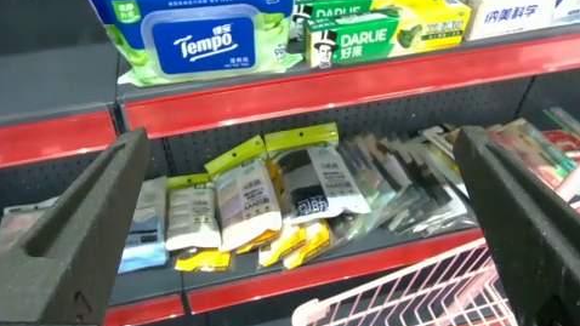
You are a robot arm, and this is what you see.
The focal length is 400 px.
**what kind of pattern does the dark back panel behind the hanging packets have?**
it's covered in rows of small holes, like pegboard.

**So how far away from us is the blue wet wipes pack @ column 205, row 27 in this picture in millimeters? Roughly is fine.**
About 376 mm

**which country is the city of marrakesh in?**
morocco

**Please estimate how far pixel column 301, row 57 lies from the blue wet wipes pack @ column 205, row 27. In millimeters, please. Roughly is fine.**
About 117 mm

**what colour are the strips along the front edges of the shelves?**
the strips along the shelf edges are red.

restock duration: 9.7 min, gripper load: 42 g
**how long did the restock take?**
9.7 min

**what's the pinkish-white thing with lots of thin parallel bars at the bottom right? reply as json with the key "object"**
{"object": "shopping cart or basket"}

